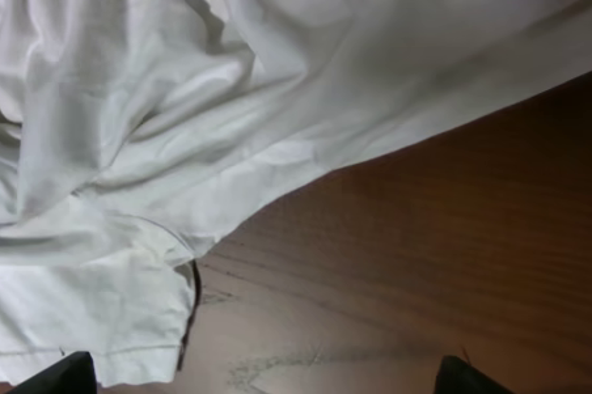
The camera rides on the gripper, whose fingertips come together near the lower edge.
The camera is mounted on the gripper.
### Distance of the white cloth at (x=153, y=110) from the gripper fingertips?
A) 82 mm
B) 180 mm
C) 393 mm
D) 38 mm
B

